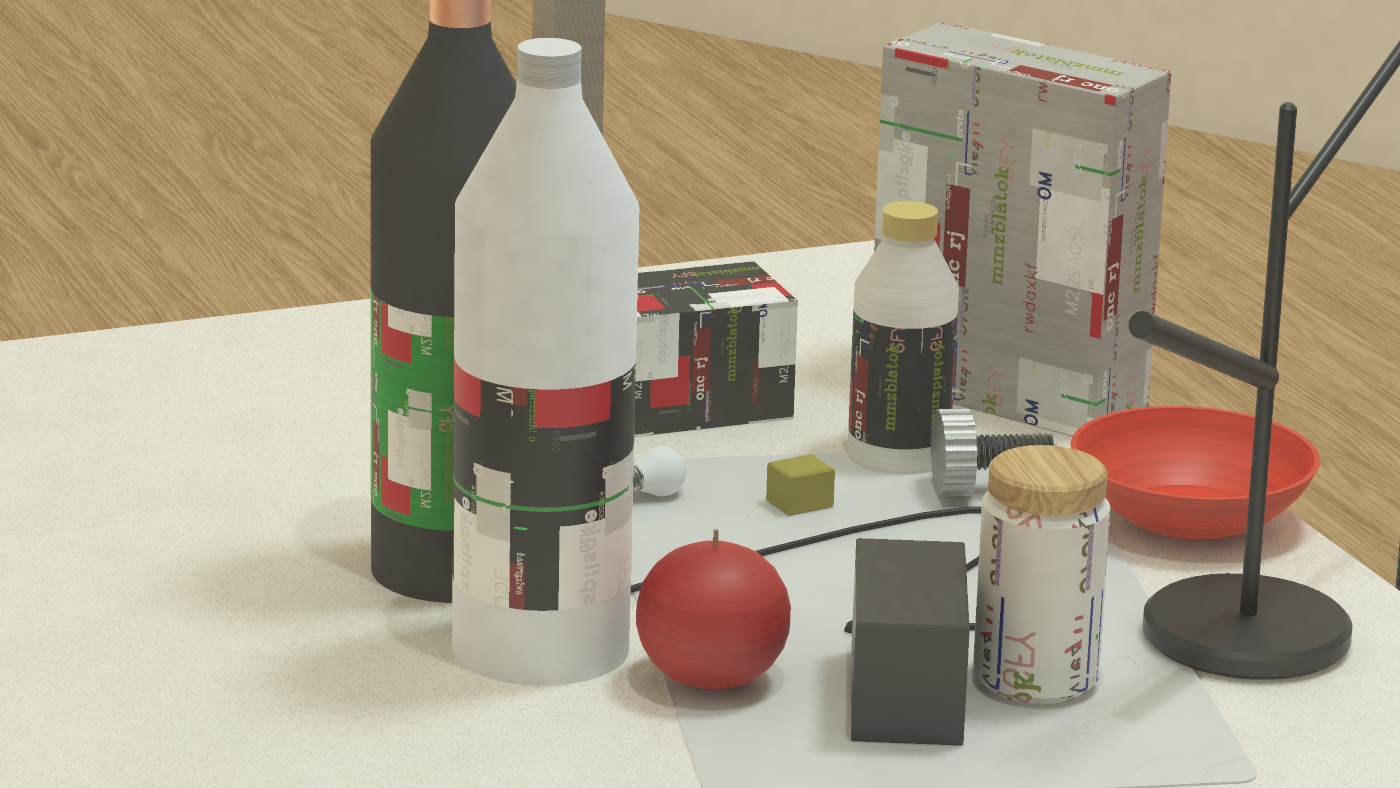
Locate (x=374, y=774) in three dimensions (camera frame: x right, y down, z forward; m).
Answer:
(-0.152, 0.177, 2.018)

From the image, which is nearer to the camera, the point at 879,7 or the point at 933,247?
the point at 933,247

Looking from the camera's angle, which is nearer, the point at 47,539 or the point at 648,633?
the point at 648,633

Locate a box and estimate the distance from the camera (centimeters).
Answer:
(713, 348), 241.6 centimeters

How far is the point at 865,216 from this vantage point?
534.5cm

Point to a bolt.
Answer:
[968, 450]

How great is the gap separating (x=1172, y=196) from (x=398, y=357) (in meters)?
3.376

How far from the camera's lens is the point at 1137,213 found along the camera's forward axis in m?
2.409

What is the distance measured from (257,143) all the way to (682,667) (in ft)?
11.613

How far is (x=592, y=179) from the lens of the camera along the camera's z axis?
2039 mm

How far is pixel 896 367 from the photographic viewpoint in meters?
2.352

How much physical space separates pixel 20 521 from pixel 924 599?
1.691ft

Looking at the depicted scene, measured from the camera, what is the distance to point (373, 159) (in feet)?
7.045

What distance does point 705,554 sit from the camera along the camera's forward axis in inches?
82.31

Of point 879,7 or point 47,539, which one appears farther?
point 879,7

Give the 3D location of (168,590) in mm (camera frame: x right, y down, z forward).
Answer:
(-271, 100, 2207)

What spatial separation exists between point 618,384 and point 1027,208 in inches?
16.26

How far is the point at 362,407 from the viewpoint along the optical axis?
96.45 inches

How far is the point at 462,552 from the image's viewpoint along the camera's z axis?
2111mm
